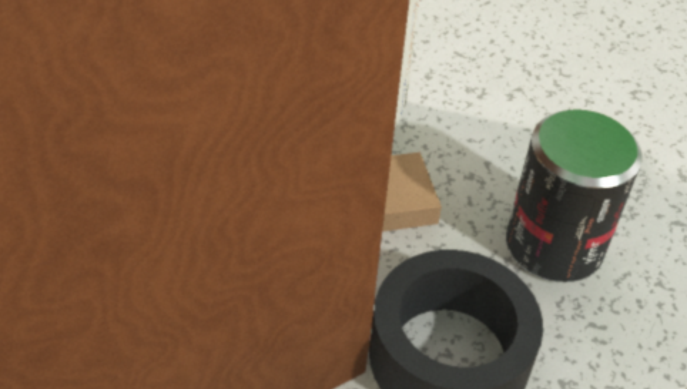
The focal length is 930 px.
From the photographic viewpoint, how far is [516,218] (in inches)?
26.35

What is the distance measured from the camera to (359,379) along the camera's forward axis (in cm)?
61.9

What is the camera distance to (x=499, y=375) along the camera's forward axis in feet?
1.873

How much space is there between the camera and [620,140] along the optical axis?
2.053 ft

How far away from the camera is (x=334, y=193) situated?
466 mm

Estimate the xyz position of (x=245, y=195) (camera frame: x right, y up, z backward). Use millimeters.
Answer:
(-45, -1, -430)

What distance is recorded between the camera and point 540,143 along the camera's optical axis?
62.0 centimetres

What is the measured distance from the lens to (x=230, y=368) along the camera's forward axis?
52.5 cm

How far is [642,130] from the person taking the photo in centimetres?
79.6

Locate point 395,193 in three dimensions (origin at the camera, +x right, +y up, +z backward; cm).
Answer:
(3.9, 0.1, -70.4)
